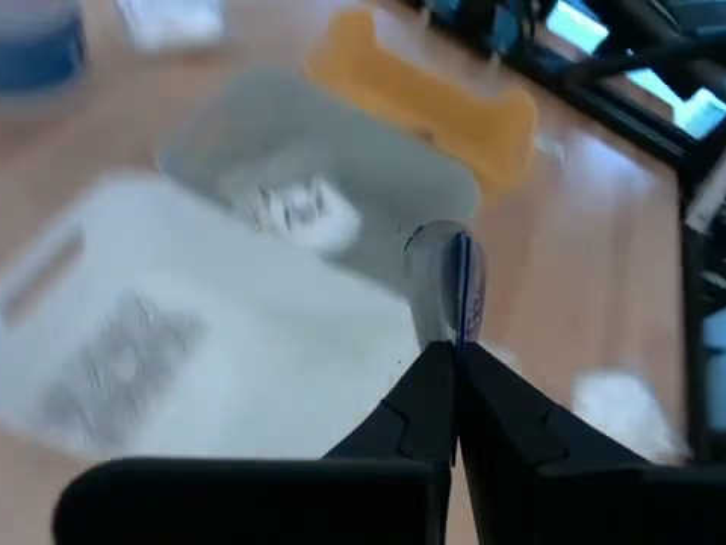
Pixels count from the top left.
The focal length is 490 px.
The real-world distance between the point at (262, 394) and the dark blue tube near (449, 336) is approximately 23.1 centimeters.
In the depth comparison of the dark blue tube near (449, 336) and the point at (262, 394), the closer one is the dark blue tube near (449, 336).
The distance between the lens and the point at (371, 189) is 41.2 centimeters.
From the camera's viewpoint, the farther of the point at (481, 49) and the point at (43, 146) is the point at (481, 49).
